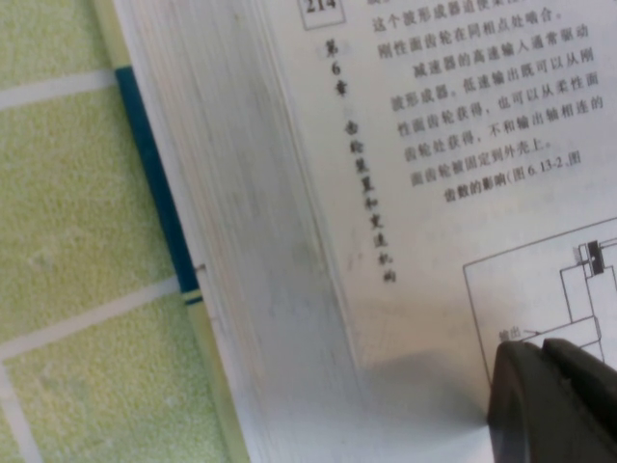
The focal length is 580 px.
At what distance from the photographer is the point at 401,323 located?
0.407 ft

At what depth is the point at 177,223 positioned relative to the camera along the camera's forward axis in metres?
0.12

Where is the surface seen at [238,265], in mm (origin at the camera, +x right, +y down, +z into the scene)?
(-14, 4, 120)

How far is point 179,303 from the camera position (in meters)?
0.12

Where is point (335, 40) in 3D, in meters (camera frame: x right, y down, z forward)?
(0.006, -0.042, 0.121)

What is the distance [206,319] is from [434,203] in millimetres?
54

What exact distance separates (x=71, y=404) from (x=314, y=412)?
0.05 meters

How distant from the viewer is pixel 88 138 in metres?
0.12

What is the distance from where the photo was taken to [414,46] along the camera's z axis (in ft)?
0.41

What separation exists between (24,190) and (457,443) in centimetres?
10.3

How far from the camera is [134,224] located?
0.12m

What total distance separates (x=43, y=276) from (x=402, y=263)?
72 mm

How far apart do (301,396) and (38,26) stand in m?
0.09

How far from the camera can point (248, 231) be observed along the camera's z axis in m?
0.12

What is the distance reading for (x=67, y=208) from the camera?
117 mm

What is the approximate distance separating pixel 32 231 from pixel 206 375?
4.6 cm

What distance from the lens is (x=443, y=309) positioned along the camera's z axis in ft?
0.42

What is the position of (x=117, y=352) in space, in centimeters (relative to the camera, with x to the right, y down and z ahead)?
(-3.9, 2.2, 12.0)
